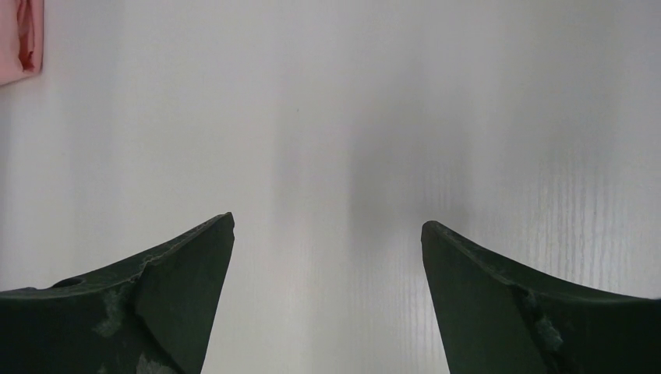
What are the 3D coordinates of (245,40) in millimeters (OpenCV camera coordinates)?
(-82, -138, 313)

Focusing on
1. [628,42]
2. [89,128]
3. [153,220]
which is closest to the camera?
[628,42]

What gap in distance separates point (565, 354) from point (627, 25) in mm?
234

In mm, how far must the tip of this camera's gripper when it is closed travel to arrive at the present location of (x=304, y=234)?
137

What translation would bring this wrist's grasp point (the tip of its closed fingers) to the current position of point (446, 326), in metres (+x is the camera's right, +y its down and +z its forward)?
(0.043, 0.032, -0.031)

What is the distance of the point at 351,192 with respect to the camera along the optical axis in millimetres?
268

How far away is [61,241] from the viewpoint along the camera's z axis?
0.42 m

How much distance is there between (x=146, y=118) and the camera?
0.36m

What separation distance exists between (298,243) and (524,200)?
0.565 ft

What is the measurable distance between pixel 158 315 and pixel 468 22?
10.07 inches

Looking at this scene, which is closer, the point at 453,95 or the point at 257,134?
the point at 453,95

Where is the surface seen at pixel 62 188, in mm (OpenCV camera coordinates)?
(-339, 1, 418)

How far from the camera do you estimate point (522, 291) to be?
72 mm

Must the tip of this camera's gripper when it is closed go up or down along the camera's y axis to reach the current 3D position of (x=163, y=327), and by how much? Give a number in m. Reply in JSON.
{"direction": "down", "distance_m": 0.021}

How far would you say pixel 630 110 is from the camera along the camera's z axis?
200mm

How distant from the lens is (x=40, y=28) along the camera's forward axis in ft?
1.46

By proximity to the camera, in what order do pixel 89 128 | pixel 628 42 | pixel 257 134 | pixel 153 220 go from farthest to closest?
pixel 89 128 → pixel 153 220 → pixel 257 134 → pixel 628 42

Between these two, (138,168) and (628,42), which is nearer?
(628,42)

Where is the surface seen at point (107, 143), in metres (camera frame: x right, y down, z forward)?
(-0.261, -0.052, 0.387)

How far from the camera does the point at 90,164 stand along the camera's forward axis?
1.307ft

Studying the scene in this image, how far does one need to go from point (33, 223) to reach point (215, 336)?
325 mm

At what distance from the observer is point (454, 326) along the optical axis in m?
0.11

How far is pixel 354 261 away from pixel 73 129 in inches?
15.42

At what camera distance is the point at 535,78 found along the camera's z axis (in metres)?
0.22

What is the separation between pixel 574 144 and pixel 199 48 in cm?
33.2

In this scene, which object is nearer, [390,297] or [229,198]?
[390,297]

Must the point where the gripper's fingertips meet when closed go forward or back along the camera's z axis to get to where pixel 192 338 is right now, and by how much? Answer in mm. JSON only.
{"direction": "back", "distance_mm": 41}
